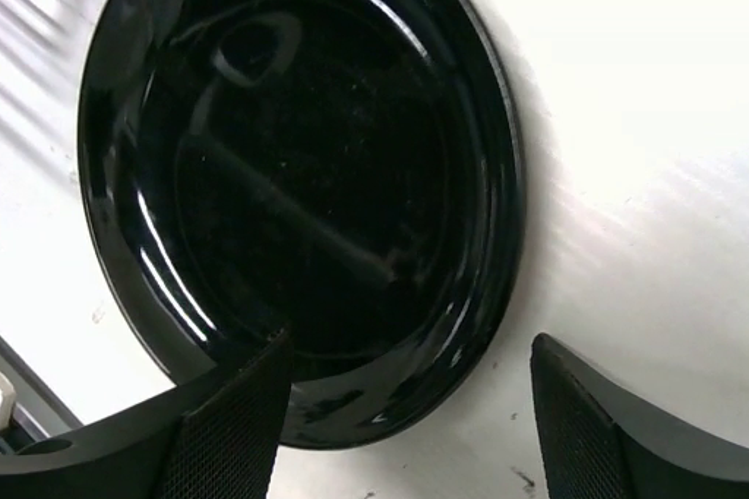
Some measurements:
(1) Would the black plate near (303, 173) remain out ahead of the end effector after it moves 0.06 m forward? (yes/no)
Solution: No.
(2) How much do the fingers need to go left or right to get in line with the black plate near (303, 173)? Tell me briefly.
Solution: From here, 0.032 m to the left.
